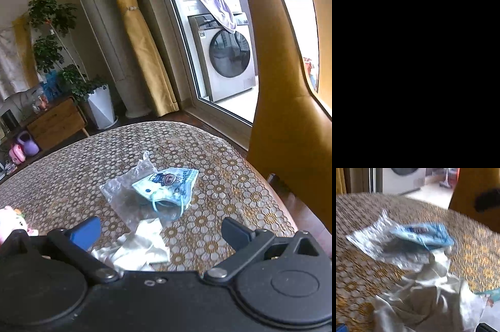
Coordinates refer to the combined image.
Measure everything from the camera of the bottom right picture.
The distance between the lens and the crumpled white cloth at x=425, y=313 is 0.224 metres.
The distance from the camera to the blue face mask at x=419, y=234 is 0.373 metres.
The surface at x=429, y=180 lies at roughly 2.227 metres from the camera.
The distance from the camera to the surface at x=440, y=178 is 2.340 metres.
